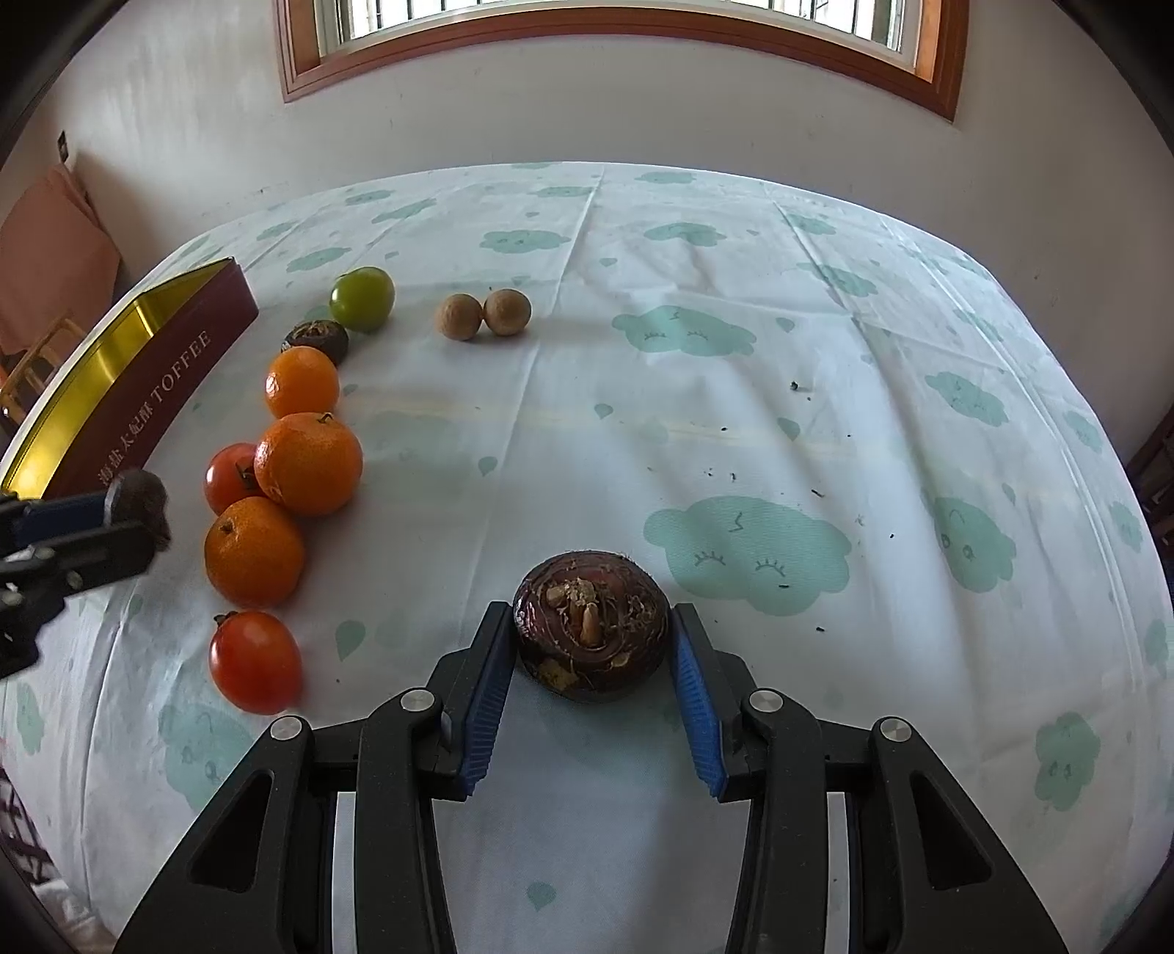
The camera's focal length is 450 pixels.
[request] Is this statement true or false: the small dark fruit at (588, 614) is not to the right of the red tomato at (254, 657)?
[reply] false
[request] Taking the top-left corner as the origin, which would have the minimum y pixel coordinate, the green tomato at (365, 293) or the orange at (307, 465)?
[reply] the green tomato
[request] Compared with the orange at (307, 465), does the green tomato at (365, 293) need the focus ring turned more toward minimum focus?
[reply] no
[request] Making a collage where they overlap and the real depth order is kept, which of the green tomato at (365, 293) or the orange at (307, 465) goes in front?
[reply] the orange
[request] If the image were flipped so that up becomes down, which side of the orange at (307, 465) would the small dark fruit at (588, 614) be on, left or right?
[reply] right
